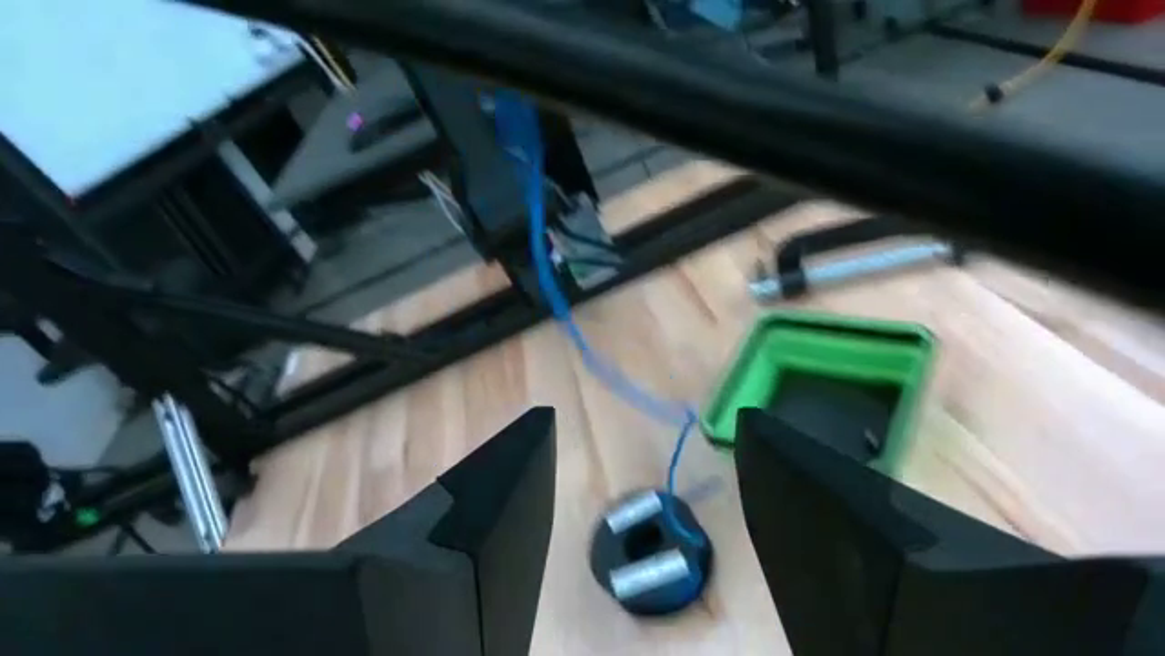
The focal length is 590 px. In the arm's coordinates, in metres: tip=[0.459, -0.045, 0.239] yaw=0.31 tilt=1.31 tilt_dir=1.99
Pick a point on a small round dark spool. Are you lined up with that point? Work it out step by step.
Small round dark spool: pixel (645, 540)
Going straight down, the gripper lands: below the image
Error right in the image ≈ -0.067 m
Error up in the image ≈ 0.136 m
Image right, in the arm's axes = (cos(yaw), sin(yaw)) = (cos(0.31), sin(0.31)) = (0.952, 0.305)
Image up, in the arm's axes = (-sin(yaw), cos(yaw)) = (-0.305, 0.952)
Move = error right * image right + error up * image up = -0.067 * (0.952, 0.305) + 0.136 * (-0.305, 0.952) = (-0.105, 0.109) m
Goal = tip + move = (0.459, -0.045) + (-0.105, 0.109) = (0.354, 0.064) m
Length of the move = sqrt((-0.105)^2 + 0.109^2) = 0.151 m
Lined up (within 0.02 m)? 0.151 >= 0.02, so no
